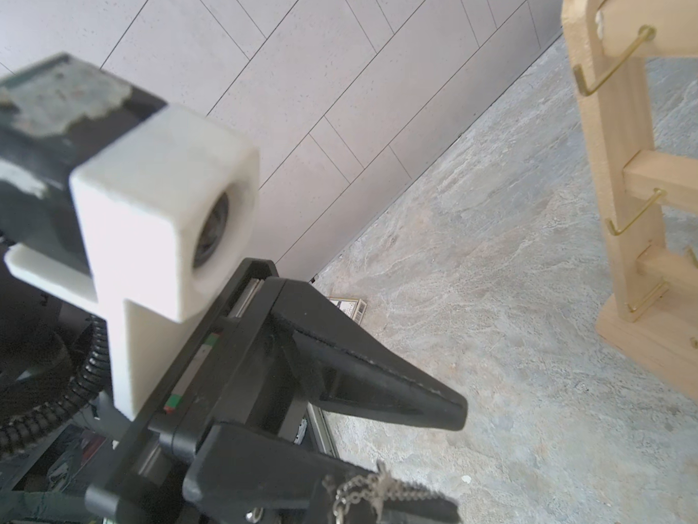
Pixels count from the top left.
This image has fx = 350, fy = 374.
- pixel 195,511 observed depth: 4.8 inches
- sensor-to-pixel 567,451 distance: 12.0 inches
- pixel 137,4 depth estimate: 19.1 inches
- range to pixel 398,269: 21.9 inches
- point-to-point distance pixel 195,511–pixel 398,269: 18.2 inches
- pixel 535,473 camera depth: 12.2 inches
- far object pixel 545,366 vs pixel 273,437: pixel 545,366
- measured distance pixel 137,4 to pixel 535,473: 27.6 inches
